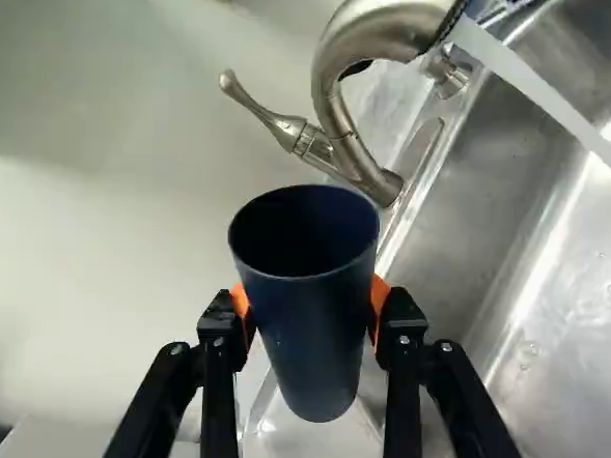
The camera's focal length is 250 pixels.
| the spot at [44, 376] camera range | 369 mm |
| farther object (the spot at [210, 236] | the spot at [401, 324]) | the spot at [210, 236] |
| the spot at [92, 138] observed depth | 342 mm |
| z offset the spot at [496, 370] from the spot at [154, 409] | 241 mm |
